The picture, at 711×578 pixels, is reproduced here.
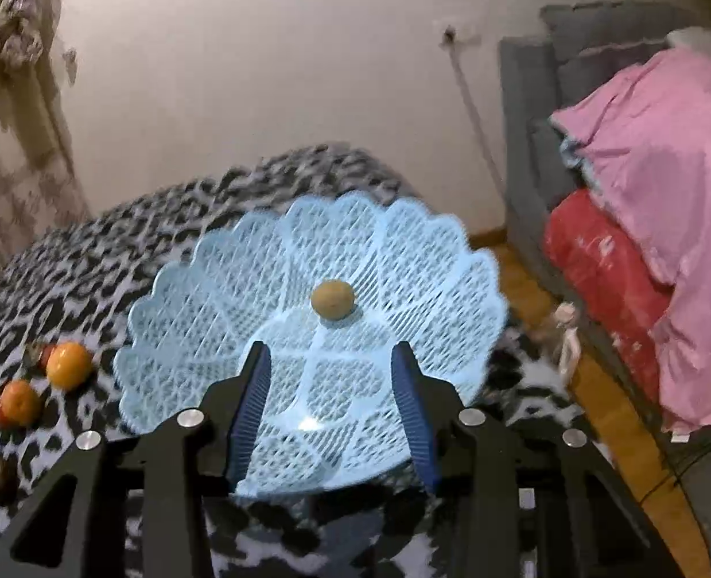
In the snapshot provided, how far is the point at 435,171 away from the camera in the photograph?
126.4cm

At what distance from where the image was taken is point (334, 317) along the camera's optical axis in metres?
0.235

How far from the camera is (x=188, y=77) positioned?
3.036ft

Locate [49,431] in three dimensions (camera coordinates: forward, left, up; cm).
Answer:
(18.0, 23.3, -11.9)

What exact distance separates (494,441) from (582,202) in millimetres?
1157

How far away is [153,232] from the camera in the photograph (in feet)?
1.318

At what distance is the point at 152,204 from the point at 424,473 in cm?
55.5

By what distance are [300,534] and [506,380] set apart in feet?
0.443

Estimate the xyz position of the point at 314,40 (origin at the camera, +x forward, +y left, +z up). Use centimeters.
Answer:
(93.1, 11.8, 79.9)

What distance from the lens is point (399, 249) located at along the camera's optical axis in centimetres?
24.5

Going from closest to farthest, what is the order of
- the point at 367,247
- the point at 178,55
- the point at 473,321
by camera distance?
the point at 473,321 → the point at 367,247 → the point at 178,55

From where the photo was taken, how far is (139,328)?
0.187 metres

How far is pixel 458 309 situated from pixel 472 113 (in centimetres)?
121.4

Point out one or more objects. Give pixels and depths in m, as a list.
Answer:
- blue basket (194, 301): 0.231 m
- small brown fruit (332, 299): 0.228 m

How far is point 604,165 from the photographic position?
0.806 metres

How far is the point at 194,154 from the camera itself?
3.567 ft

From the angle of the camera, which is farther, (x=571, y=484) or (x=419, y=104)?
(x=419, y=104)

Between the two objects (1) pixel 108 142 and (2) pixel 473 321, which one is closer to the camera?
(2) pixel 473 321
